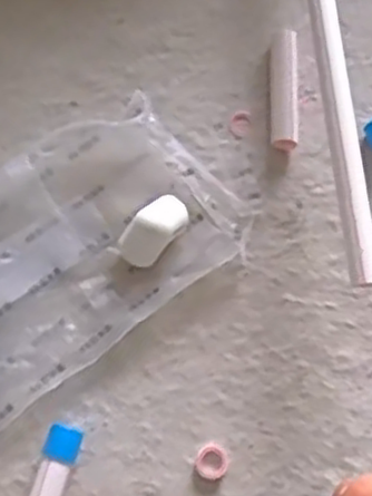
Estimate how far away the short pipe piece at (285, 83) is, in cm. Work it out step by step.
Edge pixels: (284, 29), (283, 151)
Physical size ≈ 9.3 cm
Apparent size = sqrt((284 - 283)^2 + (151 - 29)^2) = 122 px
Focal length ≈ 800 px
Depth = focal length * physical size / apparent size = 800 * 9.3 / 122 = 61.0 cm
